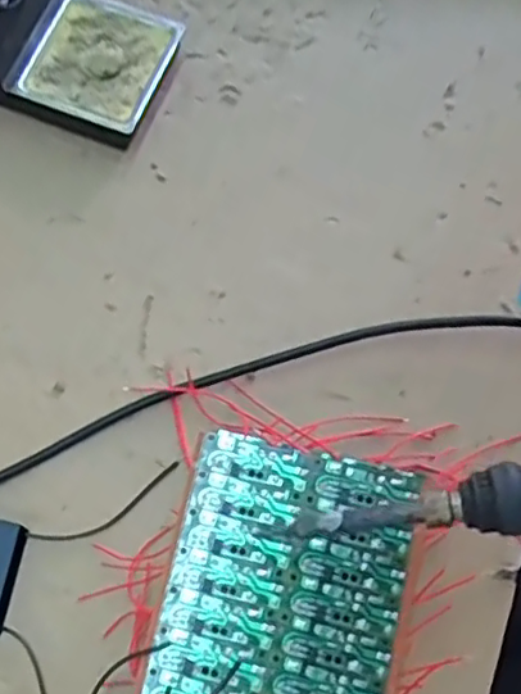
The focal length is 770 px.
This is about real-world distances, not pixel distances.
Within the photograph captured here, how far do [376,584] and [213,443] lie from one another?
86 millimetres

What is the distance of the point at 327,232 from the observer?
0.398 m

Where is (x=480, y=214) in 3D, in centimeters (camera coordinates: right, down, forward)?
(10.9, -6.4, 40.5)

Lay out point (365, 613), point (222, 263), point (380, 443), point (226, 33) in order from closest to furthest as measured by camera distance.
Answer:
point (365, 613), point (380, 443), point (222, 263), point (226, 33)

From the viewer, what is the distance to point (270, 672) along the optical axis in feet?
0.935

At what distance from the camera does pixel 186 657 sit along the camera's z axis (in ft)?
0.937

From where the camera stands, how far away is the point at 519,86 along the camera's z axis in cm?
42.6

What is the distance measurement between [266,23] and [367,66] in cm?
5.8

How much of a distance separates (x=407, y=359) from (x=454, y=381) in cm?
2.4

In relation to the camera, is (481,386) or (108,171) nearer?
(481,386)

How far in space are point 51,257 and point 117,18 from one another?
13.1 centimetres

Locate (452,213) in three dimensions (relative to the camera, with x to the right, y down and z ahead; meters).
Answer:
(0.094, -0.064, 0.400)

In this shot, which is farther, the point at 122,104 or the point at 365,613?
the point at 122,104

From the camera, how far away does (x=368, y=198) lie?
0.404 meters

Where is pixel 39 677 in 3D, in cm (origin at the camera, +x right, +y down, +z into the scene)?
(-9.4, 14.1, 31.1)

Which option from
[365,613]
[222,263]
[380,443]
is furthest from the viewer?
[222,263]

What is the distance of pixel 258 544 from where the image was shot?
0.990ft

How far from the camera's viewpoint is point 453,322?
0.368 meters

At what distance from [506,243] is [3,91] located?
26.2 cm

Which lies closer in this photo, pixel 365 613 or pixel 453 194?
pixel 365 613

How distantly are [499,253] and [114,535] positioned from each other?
22.8 centimetres

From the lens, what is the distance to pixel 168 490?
1.133ft

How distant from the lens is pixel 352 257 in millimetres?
394
